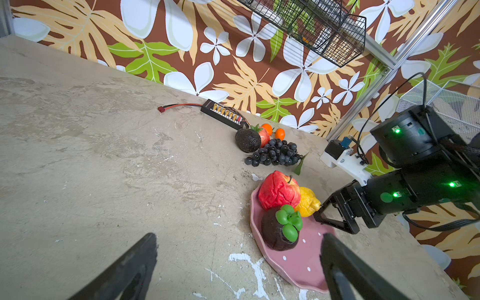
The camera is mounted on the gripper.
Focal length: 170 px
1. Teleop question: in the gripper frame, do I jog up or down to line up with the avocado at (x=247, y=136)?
down
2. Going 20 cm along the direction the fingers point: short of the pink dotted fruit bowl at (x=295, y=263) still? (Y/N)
N
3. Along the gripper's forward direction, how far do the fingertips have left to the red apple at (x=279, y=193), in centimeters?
16.2 cm
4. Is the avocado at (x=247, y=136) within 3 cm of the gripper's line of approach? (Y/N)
N
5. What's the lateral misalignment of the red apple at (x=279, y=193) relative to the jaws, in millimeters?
right: 69 mm
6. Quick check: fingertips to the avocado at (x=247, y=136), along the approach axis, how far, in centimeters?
32.7 cm
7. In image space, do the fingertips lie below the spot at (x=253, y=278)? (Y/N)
N
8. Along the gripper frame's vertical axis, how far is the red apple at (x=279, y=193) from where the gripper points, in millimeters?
down: 106 mm
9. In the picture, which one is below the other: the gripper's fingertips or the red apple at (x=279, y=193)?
the gripper's fingertips
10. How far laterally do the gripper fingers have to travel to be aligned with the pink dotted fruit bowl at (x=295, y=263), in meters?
right: 0.092 m
